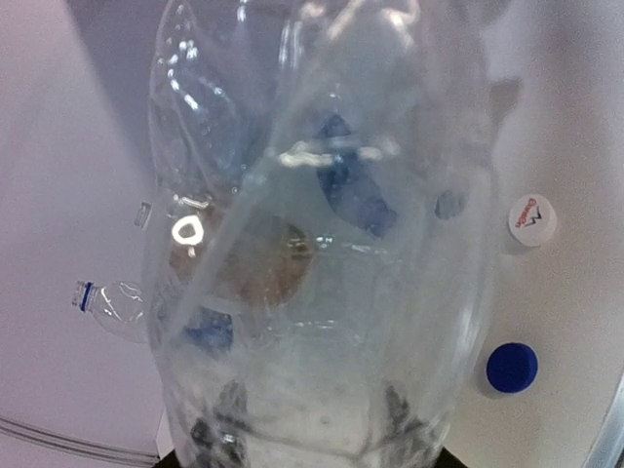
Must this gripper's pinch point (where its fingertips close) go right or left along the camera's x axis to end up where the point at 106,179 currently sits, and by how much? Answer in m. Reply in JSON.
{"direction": "left", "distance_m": 0.403}

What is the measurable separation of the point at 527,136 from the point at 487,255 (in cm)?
9.8

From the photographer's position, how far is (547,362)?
0.144 meters

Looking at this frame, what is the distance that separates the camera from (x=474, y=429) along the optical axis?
0.162m

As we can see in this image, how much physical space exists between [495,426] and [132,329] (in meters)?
0.309

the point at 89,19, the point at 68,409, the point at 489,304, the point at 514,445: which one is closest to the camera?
the point at 514,445

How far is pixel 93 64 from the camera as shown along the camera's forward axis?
524mm

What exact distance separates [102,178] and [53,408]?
1.747ft

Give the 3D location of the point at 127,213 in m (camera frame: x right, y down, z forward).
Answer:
(-0.366, -0.031, 0.599)

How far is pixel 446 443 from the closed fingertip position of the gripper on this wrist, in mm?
148

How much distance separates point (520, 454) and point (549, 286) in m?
0.101

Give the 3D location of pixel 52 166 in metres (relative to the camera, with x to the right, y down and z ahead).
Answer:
(-0.504, -0.122, 0.508)

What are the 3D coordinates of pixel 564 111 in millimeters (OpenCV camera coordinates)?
(183, -84, 180)

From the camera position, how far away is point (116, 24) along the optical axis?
1.750ft

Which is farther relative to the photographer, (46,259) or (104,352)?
(104,352)

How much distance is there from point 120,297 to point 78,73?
529 mm

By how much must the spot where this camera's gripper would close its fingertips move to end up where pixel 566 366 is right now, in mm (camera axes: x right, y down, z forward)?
(142, 23, 41)

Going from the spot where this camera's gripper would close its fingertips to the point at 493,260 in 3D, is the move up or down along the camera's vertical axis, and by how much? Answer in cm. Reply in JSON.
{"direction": "up", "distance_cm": 3.1}

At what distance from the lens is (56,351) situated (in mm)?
527

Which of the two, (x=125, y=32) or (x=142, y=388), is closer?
(x=125, y=32)

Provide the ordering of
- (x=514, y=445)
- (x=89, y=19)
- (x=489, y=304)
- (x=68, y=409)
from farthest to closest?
(x=68, y=409)
(x=89, y=19)
(x=489, y=304)
(x=514, y=445)

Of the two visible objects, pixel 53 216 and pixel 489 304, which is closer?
pixel 489 304

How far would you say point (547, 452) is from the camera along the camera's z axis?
12.0 centimetres

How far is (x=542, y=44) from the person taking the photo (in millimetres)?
205

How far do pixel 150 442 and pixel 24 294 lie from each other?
0.458 meters

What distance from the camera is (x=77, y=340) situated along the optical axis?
55.4 cm

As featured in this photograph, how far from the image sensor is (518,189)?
19.9cm
